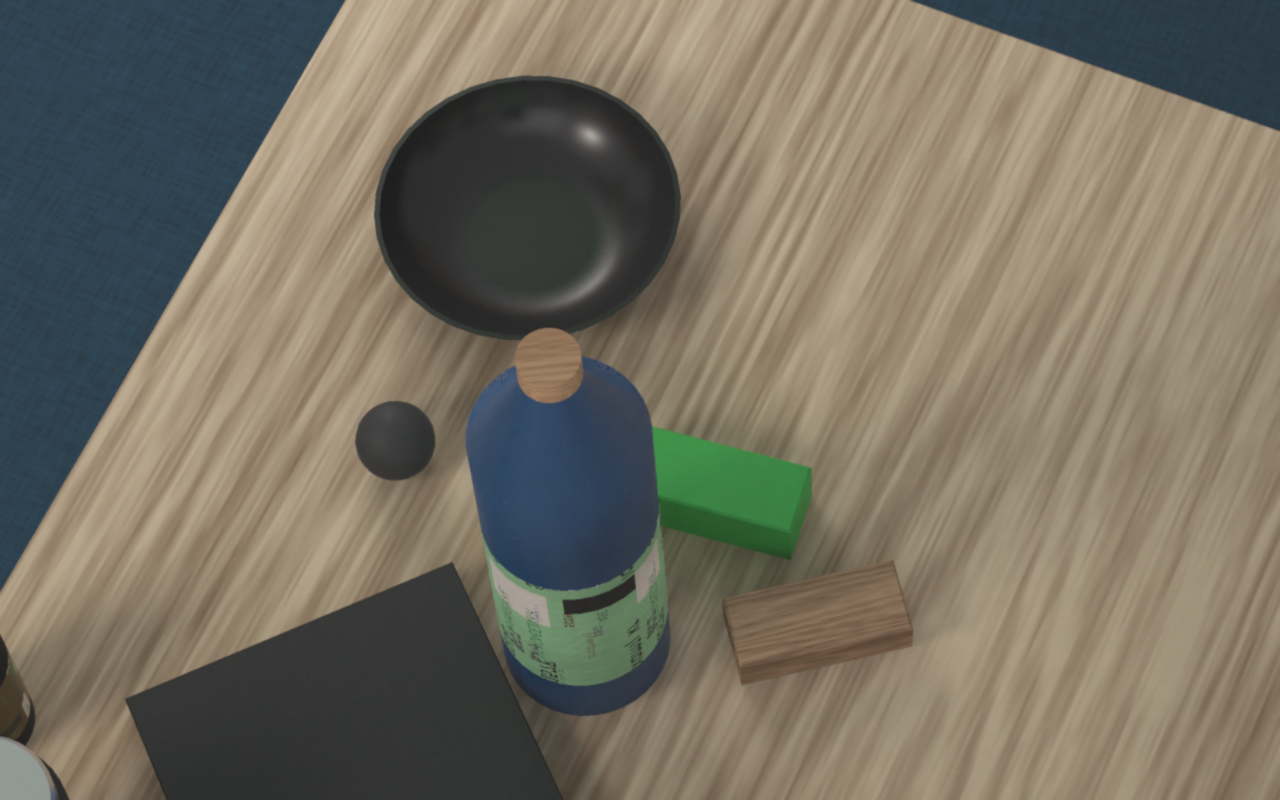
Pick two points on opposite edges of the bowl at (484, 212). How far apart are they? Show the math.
Real size ≈ 16.7 cm
Edge pixels: (376, 228), (678, 185)
Size in the image = √((678 - 376)² + (228 - 185)²) = 305 px
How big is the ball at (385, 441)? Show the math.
Real size ≈ 4.2 cm
Edge pixels: (355, 441), (435, 441)
Size in the image = 435 - 355 = 80 px
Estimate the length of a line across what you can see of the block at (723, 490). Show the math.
Real size ≈ 4.9 cm
Edge pixels: (711, 538), (735, 448)
Size in the image = √((735 - 711)² + (538 - 448)²) = 93 px
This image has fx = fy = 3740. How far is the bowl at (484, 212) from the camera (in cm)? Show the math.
Distance = focal length × real size / size in the image = 3740 × 16.7 / 305 = 204.8 cm
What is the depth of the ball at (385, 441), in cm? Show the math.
Distance = focal length × real size / size in the image = 3740 × 4.2 / 80 = 196.3 cm
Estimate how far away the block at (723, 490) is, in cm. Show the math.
Distance = focal length × real size / size in the image = 3740 × 4.9 / 93 = 197.1 cm
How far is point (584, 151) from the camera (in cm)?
208.6
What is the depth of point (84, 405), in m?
2.806
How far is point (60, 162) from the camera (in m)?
2.907
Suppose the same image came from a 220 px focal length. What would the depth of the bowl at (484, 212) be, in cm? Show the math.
Distance = focal length × real size / size in the image = 220 × 16.7 / 305 = 12.0 cm
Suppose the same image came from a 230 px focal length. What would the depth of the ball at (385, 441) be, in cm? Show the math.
Distance = focal length × real size / size in the image = 230 × 4.2 / 80 = 12.1 cm
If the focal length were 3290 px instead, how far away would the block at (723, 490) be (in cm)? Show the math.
Distance = focal length × real size / size in the image = 3290 × 4.9 / 93 = 173.3 cm
